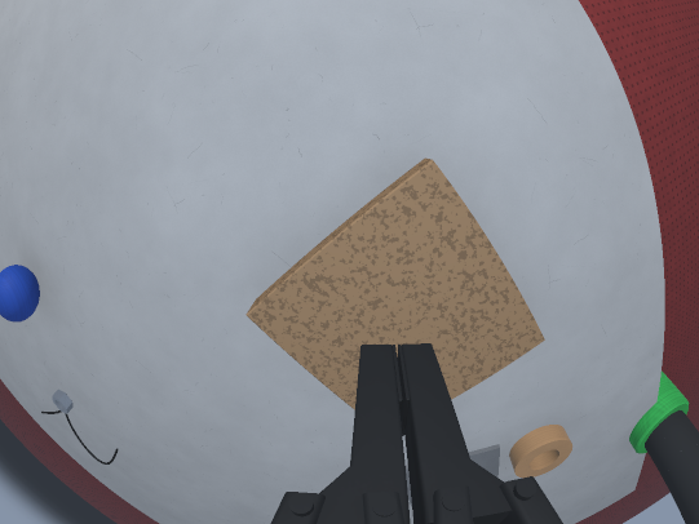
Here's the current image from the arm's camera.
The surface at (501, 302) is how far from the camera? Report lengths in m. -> 0.152 m.
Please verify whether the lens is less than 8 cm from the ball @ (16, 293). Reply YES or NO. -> NO.
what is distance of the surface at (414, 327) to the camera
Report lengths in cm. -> 16.0 cm.
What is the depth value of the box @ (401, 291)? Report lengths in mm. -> 153 mm.
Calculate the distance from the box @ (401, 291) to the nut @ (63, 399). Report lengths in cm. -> 39.8 cm.
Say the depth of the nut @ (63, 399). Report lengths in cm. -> 23.9 cm.
